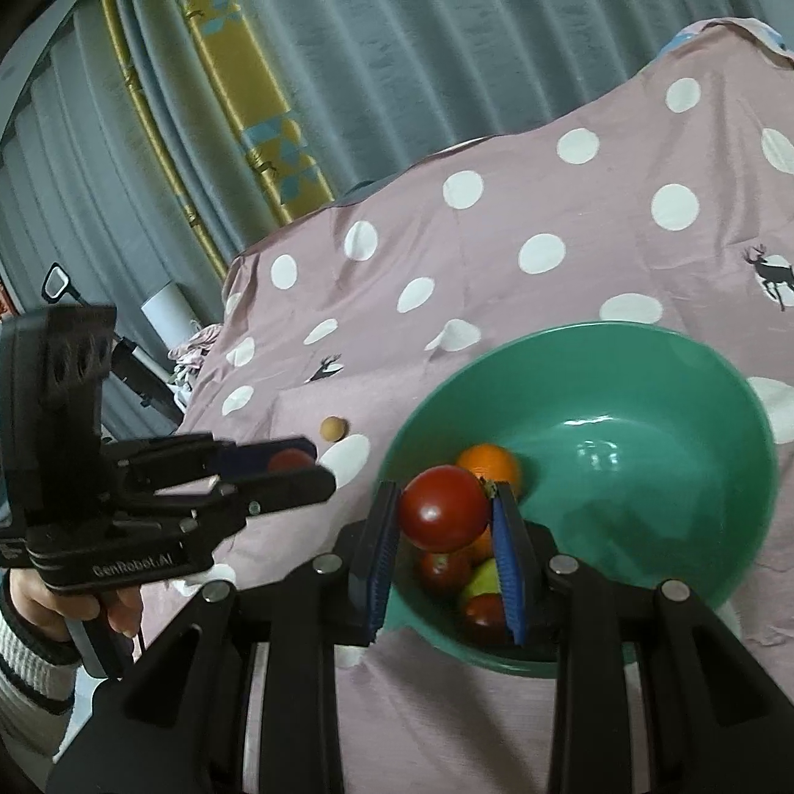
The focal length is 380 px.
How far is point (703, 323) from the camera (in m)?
0.30
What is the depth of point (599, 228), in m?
0.44
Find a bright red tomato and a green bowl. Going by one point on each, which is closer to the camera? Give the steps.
Bright red tomato: pixel (444, 508), depth ≈ 10.4 cm
Green bowl: pixel (641, 442), depth ≈ 22.5 cm
Compare the depths: 10.4 < 22.5
Answer: bright red tomato
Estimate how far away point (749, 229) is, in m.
0.30
